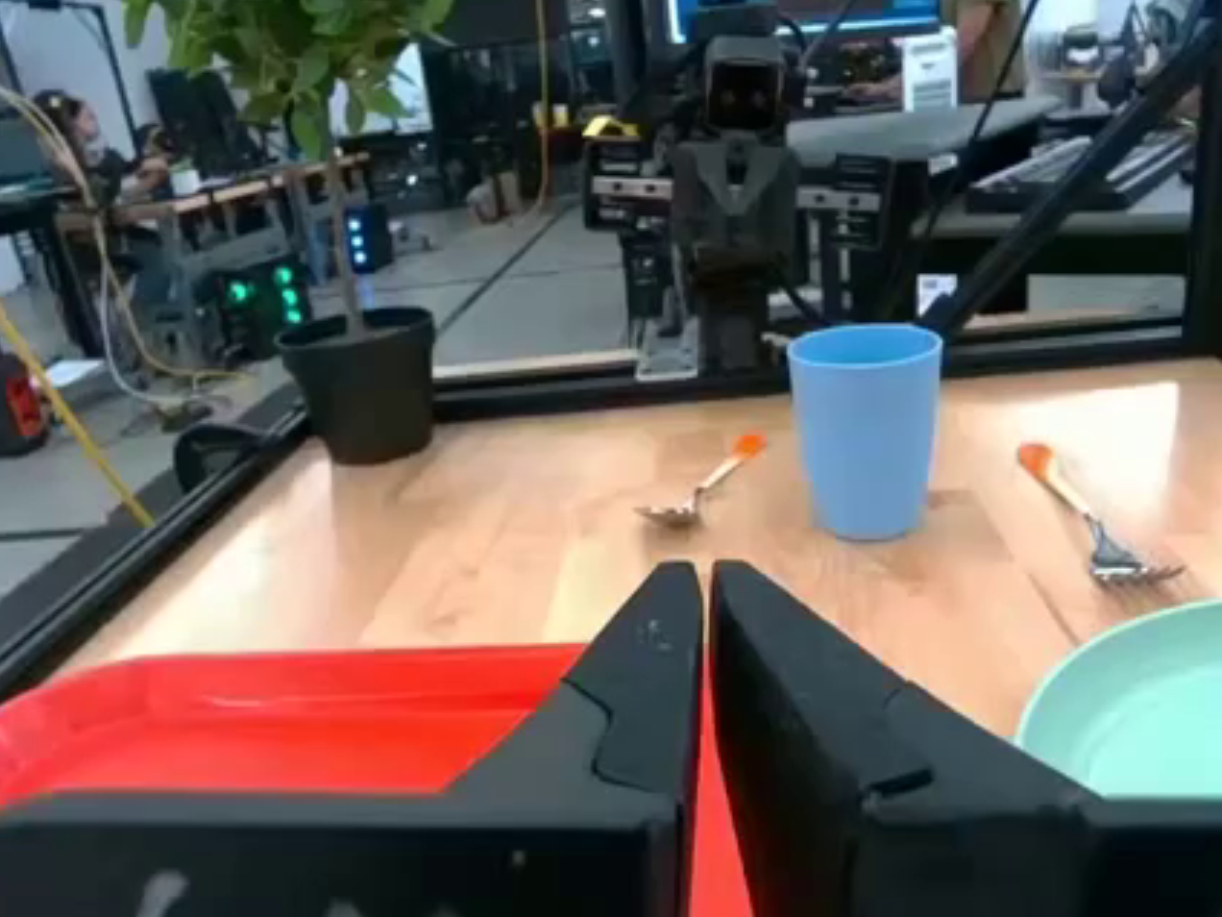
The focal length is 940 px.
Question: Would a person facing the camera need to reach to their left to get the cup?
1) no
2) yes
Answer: 2)

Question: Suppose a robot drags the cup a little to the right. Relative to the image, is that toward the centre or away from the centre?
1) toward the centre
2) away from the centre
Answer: 2)

